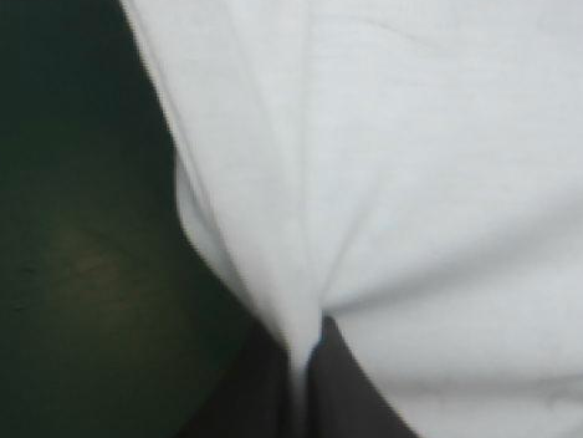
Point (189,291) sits 18.5 cm from the camera.
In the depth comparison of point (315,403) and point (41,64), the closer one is point (315,403).
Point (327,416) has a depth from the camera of 8.3 cm.
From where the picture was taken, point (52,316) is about 19.0 cm away.
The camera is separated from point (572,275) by 17.5 cm.
